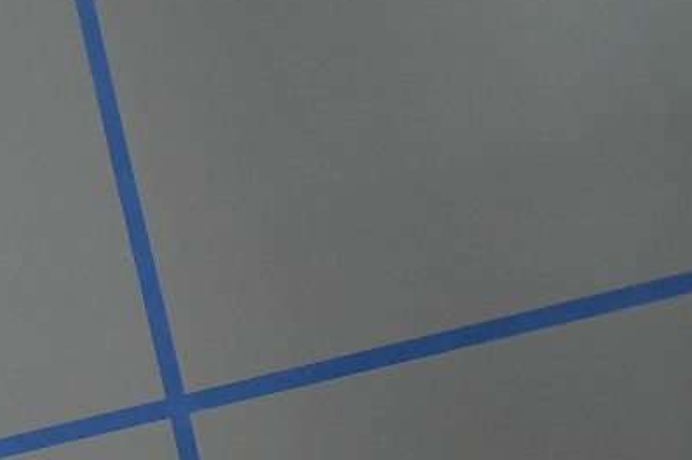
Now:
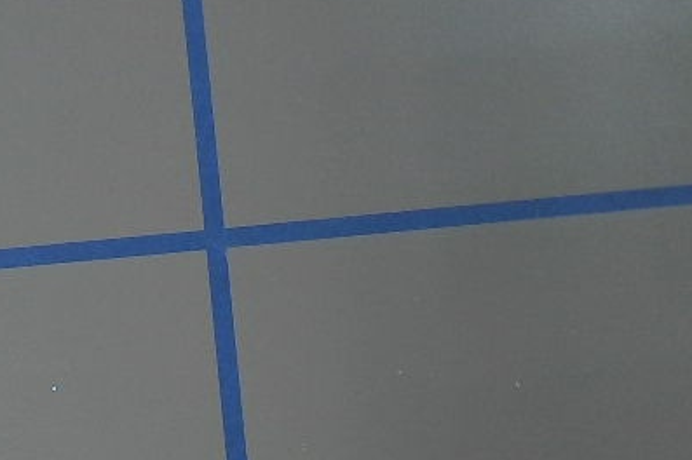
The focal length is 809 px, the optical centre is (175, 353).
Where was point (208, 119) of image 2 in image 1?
[155, 291]
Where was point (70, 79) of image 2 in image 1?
[22, 273]
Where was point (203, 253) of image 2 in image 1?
[167, 422]
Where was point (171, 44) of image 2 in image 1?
[111, 225]
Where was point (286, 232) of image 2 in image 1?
[245, 390]
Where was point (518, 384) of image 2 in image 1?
out of view
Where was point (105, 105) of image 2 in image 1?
[57, 293]
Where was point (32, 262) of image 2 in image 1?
[8, 452]
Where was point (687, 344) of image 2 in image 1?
[676, 448]
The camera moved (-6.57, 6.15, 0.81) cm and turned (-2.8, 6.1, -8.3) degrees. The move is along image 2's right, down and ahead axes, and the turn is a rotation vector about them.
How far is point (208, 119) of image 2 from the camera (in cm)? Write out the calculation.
Match in image 1: (155, 291)
Lens distortion: small
With the camera's turn undone = (155, 291) rotated by (2.8, -6.1, 8.3) degrees = (80, 242)
Shift in x = 80 - 208 = -128 px
Pixels from centre = 80 - 175 = -95 px
Depth = (focal length * move right - pixels from centre * move ahead) / shift = (809 * (-6.57) - (-95) * 0.81) / (-128) = (-5315.13 - (-76.95)) / (-128) = -5238.18 / (-128) = 40.9 cm
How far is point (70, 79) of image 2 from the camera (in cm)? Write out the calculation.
Match in image 1: (22, 273)
Lens distortion: small
With the camera's turn undone = (22, 273) rotated by (2.8, -6.1, 8.3) degrees = (-54, 202)
Shift in x = -54 - 70 = -124 px
Pixels from centre = -54 - 175 = -229 px
Depth = (focal length * move right - pixels from centre * move ahead) / shift = (809 * (-6.57) - (-229) * 0.81) / (-124) = (-5315.13 - (-185.49)) / (-124) = -5129.64 / (-124) = 41.4 cm
